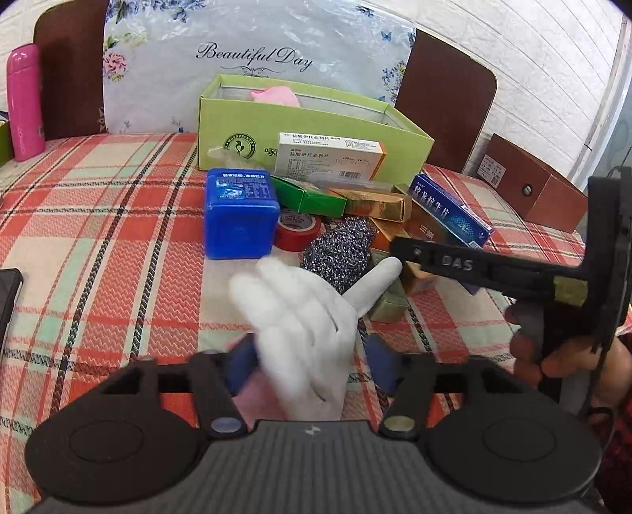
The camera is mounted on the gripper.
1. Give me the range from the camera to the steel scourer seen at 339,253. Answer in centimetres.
Estimated at 21.0cm.
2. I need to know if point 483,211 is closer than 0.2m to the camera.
Nope.
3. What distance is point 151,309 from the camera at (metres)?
That's 0.177m.
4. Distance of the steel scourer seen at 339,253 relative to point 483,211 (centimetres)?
It comes to 34.6cm.
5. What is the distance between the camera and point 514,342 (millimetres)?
Its depth is about 152mm.
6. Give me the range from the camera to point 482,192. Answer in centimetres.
The camera is 47.8cm from point 482,192.
